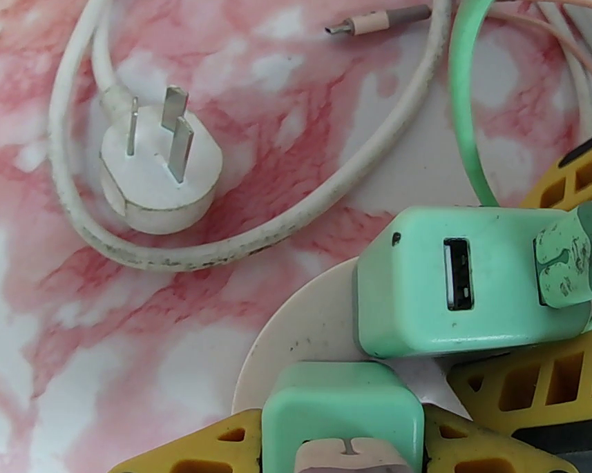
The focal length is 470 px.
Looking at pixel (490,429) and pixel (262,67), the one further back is pixel (262,67).
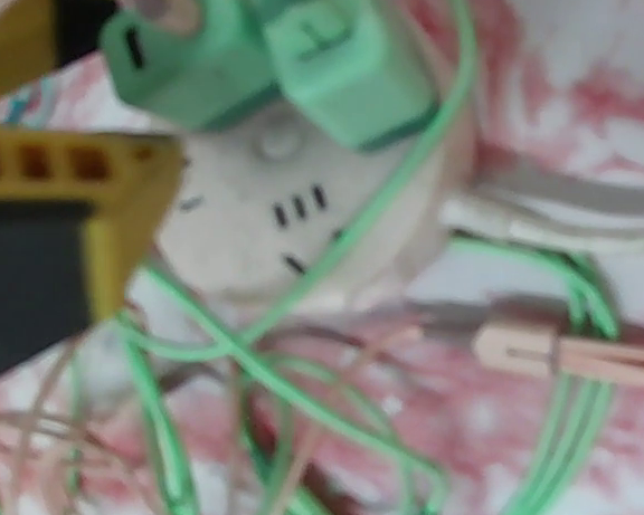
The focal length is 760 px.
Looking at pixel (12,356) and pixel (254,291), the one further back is pixel (254,291).
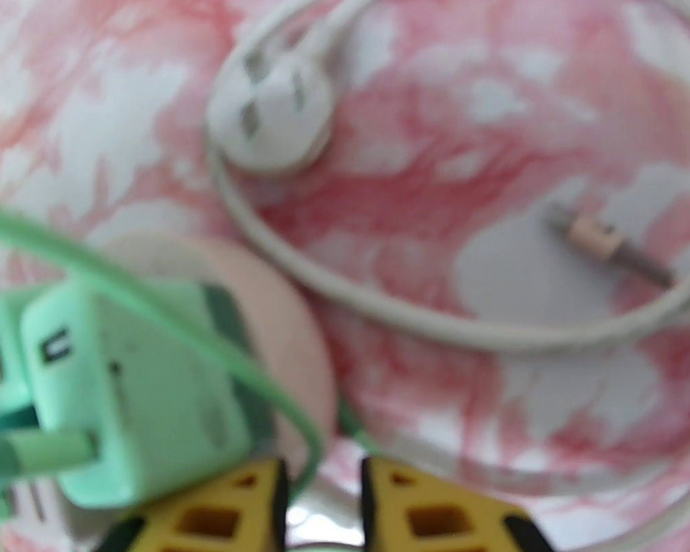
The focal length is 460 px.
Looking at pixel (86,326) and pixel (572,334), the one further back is pixel (572,334).
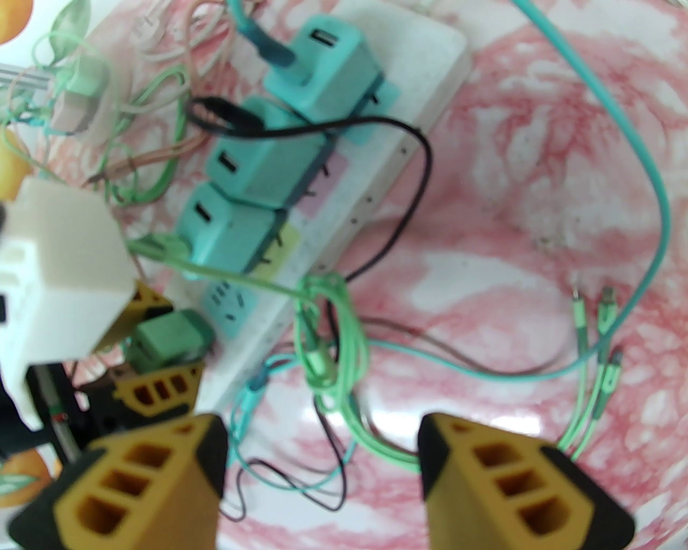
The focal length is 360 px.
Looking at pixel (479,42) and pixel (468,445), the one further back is pixel (479,42).
